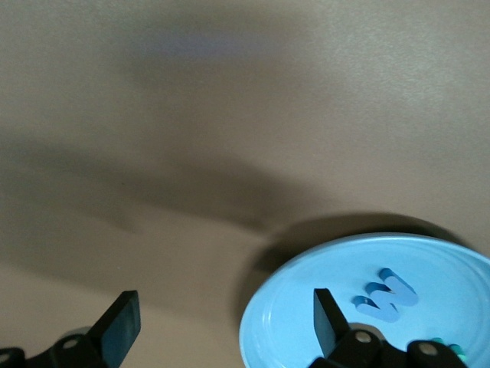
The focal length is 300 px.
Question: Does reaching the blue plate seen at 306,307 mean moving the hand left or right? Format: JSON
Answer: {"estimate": "right"}

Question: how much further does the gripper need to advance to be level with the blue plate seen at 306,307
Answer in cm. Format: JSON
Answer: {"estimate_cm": 5.7}

